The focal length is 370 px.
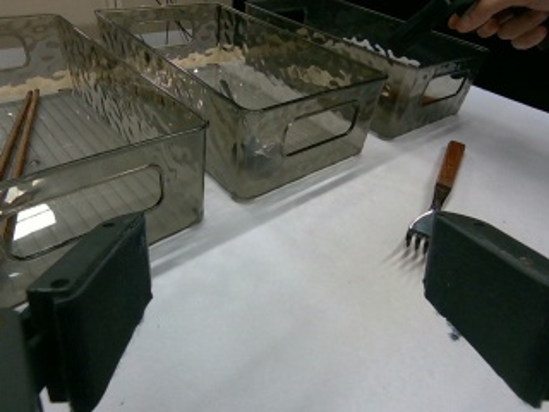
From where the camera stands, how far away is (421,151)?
0.382 metres

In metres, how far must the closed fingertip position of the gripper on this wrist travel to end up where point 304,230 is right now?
0.156

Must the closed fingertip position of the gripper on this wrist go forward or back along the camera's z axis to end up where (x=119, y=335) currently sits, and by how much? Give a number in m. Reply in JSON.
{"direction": "back", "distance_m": 0.034}

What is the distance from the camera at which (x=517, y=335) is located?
0.073 m

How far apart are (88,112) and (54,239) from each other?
17.6 centimetres

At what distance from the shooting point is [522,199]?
0.339m

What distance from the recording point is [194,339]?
193 mm

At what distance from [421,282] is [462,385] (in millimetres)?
67

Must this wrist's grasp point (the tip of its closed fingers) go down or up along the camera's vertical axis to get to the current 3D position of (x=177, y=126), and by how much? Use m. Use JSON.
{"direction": "up", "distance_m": 0.061}

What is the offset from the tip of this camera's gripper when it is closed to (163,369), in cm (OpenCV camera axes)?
(-5.9, 7.2, 6.4)

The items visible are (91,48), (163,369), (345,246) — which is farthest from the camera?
(91,48)

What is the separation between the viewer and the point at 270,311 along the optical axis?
212 mm

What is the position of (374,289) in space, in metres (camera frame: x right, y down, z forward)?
(0.062, 0.052, 0.235)

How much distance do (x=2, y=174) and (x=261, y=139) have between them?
0.195 m

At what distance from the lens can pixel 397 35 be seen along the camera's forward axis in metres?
0.400

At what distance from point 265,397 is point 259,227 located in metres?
0.117

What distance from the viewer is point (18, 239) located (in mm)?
225

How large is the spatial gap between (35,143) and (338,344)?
0.949ft

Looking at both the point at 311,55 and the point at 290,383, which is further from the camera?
the point at 311,55

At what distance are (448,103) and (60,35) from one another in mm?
416

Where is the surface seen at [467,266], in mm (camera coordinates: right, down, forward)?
(43, 14, 84)

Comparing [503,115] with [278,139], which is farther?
[503,115]

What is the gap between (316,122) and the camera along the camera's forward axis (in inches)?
15.38

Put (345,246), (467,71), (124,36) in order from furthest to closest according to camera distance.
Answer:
(467,71)
(124,36)
(345,246)

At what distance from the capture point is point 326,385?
7.23 inches

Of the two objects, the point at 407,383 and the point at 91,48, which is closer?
the point at 407,383

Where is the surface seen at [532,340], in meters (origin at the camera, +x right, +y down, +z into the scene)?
(0.048, 0.025, 0.070)
